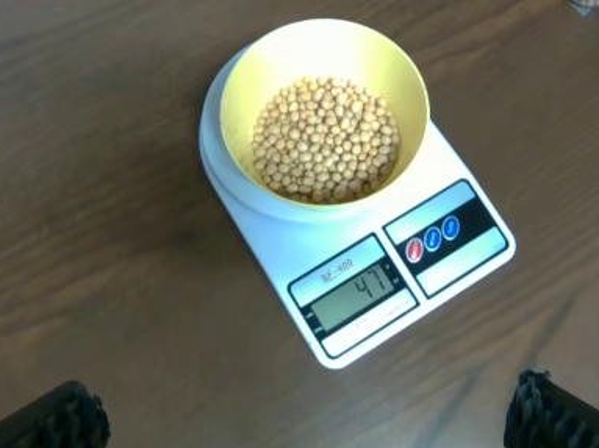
(1) Say how far the pale yellow bowl seen at (x=249, y=66) is from the spot at pixel (x=402, y=284).
Solution: About 0.166 meters apart.
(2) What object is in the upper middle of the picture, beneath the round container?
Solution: It is a white digital kitchen scale.
(3) Which has more distance from the camera: the pale yellow bowl seen at (x=249, y=66) or the spot at pixel (x=210, y=17)?
Solution: It's the spot at pixel (x=210, y=17).
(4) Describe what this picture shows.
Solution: A yellow bowl of small, round, beige beans sits on a white digital scale on a brown wooden surface, with the dark tips of a gripper at the bottom corners.
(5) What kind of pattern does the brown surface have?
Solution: It has a streaky wood-grain pattern.
